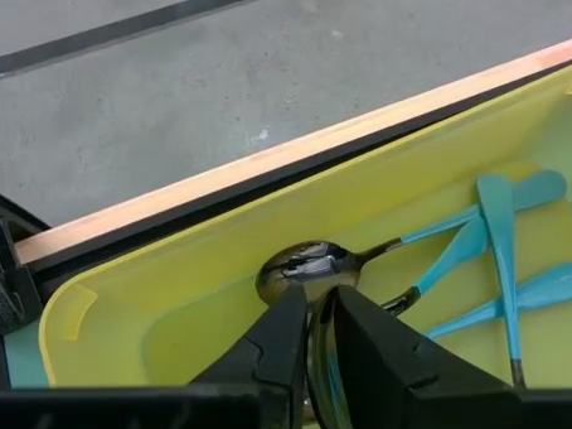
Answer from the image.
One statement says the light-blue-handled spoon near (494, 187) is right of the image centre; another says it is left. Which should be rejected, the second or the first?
The second
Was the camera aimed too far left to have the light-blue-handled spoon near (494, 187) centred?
Yes
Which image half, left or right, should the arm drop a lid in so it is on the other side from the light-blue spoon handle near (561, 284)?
Left
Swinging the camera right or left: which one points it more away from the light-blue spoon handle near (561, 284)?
Left
